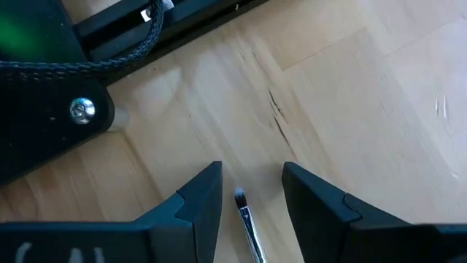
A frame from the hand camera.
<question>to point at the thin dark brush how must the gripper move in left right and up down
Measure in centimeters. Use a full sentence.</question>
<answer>The end effector points straight at the thin dark brush after shifting 0.7 centimetres to the left and 0.9 centimetres down.</answer>
